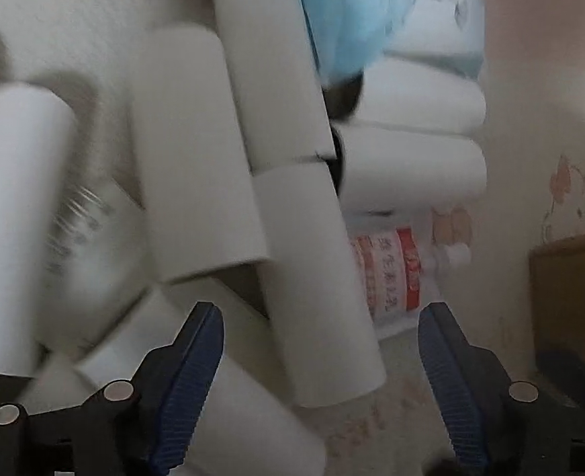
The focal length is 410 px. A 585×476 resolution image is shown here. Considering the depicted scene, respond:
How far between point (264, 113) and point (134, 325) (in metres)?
0.101

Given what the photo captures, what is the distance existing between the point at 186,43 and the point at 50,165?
0.244 ft

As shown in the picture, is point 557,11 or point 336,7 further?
point 557,11

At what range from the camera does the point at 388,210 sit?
0.210 meters

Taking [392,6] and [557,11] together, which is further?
[557,11]

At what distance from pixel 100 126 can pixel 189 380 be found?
13.0cm

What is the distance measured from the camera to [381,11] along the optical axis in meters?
0.172

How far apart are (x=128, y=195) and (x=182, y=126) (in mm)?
43

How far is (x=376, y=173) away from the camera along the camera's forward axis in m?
0.195

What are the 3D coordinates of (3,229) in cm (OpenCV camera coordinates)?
(-9.5, -0.1, 11.2)

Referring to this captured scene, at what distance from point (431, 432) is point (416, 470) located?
27 mm

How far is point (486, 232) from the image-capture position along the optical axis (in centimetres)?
27.5

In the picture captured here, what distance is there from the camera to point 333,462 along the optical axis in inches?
8.08

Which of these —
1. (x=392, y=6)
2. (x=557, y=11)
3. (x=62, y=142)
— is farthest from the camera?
(x=557, y=11)

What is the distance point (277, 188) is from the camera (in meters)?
0.170

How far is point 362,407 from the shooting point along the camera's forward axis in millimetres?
216

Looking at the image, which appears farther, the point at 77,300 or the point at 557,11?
the point at 557,11

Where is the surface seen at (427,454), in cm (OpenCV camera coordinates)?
(8.4, 14.3, 23.3)

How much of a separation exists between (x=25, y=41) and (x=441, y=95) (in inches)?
8.85

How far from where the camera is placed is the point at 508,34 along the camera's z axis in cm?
29.8

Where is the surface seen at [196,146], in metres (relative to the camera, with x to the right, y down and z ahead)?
(-0.037, -0.034, 0.151)

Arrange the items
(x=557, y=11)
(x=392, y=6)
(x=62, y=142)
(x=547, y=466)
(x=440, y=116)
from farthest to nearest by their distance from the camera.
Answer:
(x=557, y=11) > (x=440, y=116) > (x=392, y=6) > (x=62, y=142) > (x=547, y=466)

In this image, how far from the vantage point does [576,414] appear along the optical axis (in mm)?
64
